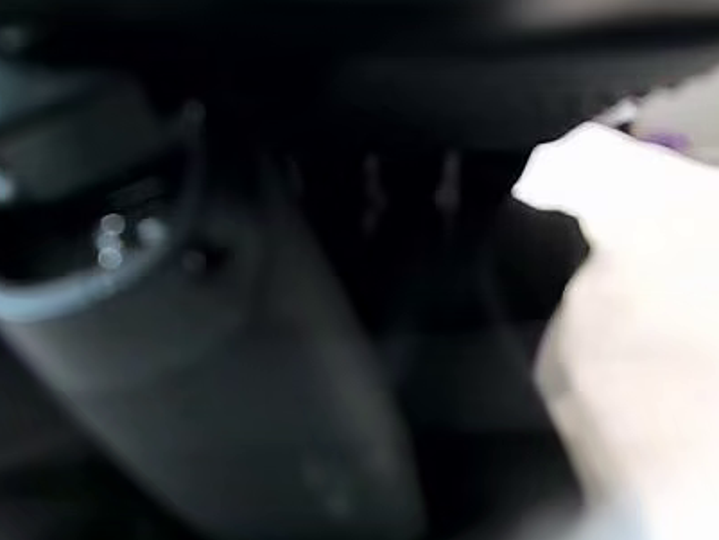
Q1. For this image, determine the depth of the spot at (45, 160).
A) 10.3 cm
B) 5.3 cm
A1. B) 5.3 cm

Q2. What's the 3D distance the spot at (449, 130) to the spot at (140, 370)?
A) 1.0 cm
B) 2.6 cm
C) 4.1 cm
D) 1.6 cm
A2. C) 4.1 cm

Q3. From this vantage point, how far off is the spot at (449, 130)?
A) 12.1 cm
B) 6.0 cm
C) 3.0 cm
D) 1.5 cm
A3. B) 6.0 cm

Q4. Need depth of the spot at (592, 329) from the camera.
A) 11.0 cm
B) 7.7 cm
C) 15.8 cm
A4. C) 15.8 cm

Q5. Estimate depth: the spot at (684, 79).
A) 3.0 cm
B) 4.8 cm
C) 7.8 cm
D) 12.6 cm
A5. C) 7.8 cm

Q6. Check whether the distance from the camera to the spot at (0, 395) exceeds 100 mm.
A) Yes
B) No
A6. B) No

